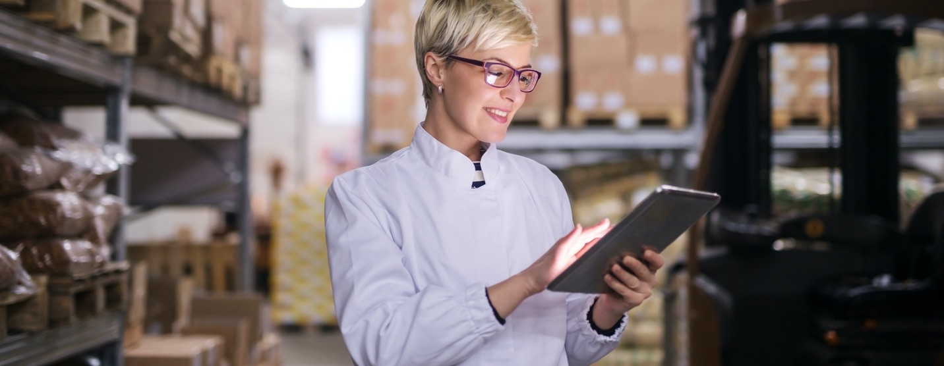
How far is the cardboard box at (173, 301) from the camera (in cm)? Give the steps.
Edges: (167, 276), (167, 334)
True span ≈ 32.3 cm
Span in pixels = 334 − 276 = 58 px
Focal length ≈ 820 px
Depth = focal length × true span / span in pixels = 820 × 32.3 / 58 = 456.7 cm
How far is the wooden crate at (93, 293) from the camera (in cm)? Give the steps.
Edges: (48, 303), (127, 283)
True span ≈ 31.5 cm
Span in pixels = √((127 − 48)² + (303 − 283)²) = 81 px
Depth = focal length × true span / span in pixels = 820 × 31.5 / 81 = 318.9 cm
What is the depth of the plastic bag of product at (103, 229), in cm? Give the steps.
Edges: (108, 194), (108, 258)
True span ≈ 26.0 cm
Span in pixels = 258 − 194 = 64 px
Depth = focal length × true span / span in pixels = 820 × 26.0 / 64 = 333.1 cm
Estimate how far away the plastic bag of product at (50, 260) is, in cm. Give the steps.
Edges: (9, 247), (101, 252)
True span ≈ 33.1 cm
Span in pixels = √((101 − 9)² + (252 − 247)²) = 92 px
Depth = focal length × true span / span in pixels = 820 × 33.1 / 92 = 295.0 cm
